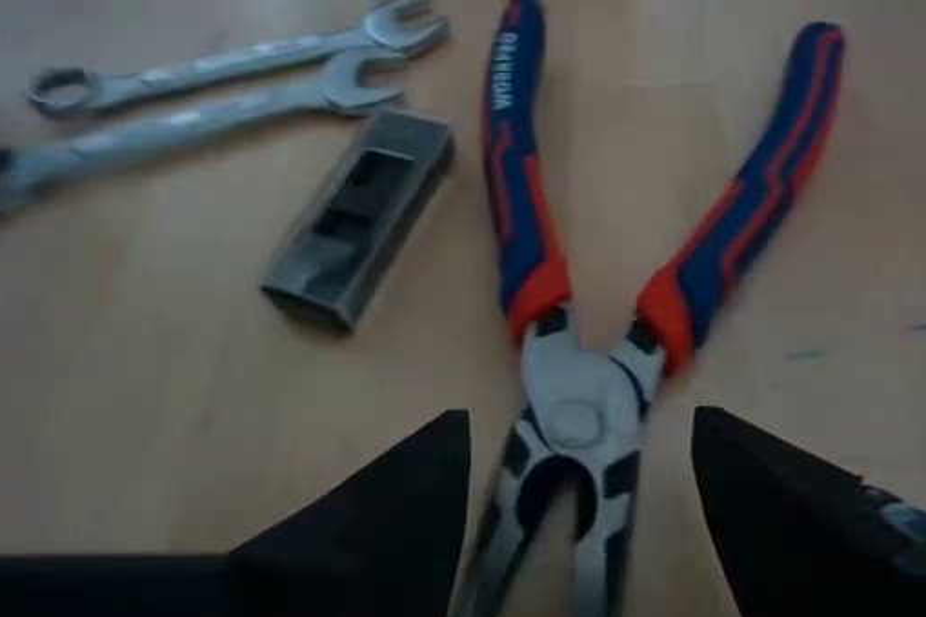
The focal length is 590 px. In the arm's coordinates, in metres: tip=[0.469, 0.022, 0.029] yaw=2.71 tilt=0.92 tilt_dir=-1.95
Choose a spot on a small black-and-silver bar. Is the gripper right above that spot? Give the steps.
Small black-and-silver bar: pixel (361, 217)
Going straight down, the gripper lands at: (579, 449)
Error right in the image ≈ -0.053 m
Error up in the image ≈ 0.064 m
Image right, in the arm's axes = (cos(yaw), sin(yaw)) = (cos(2.71), sin(2.71)) = (-0.908, 0.418)
Image up, in the arm's axes = (-sin(yaw), cos(yaw)) = (-0.418, -0.908)
Move = error right · image right + error up · image up = -0.053 · (-0.908, 0.418) + 0.064 · (-0.418, -0.908) = (0.021, -0.080) m
New position = tip + move = (0.469, 0.022) + (0.021, -0.080) = (0.490, -0.058) m
Length of the move = √(0.021² + (-0.080)²) = 0.083 m
Lined up (within 0.02 m)? 0.083 ≥ 0.02, so no
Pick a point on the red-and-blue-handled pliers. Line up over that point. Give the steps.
Red-and-blue-handled pliers: pixel (726, 242)
Going straight down, the gripper lands at: (579, 449)
Error right in the image ≈ 0.036 m
Error up in the image ≈ 0.046 m
Image right, in the arm's axes = (cos(yaw), sin(yaw)) = (cos(2.71), sin(2.71)) = (-0.908, 0.418)
Image up, in the arm's axes = (-sin(yaw), cos(yaw)) = (-0.418, -0.908)
Move = error right · image right + error up · image up = 0.036 · (-0.908, 0.418) + 0.046 · (-0.418, -0.908) = (-0.052, -0.027) m
New position = tip + move = (0.469, 0.022) + (-0.052, -0.027) = (0.417, -0.005) m
Length of the move = √((-0.052)² + (-0.027)²) = 0.059 m
Lined up before the move (within 0.02 m)? 0.059 ≥ 0.02, so no
